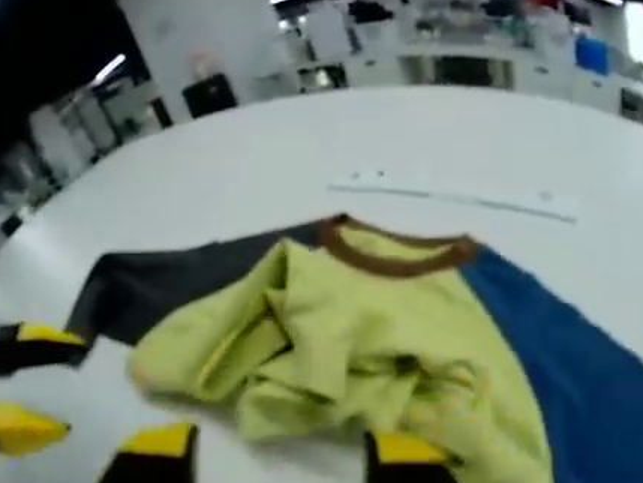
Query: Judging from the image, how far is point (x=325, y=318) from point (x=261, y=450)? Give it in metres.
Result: 0.094 metres
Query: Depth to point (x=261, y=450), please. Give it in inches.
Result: 6.0 inches
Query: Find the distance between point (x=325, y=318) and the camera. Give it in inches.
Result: 5.5 inches
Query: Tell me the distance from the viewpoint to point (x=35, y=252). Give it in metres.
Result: 0.587 metres
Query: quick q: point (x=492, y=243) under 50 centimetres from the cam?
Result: Yes
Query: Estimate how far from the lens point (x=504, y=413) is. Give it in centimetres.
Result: 13.5 centimetres
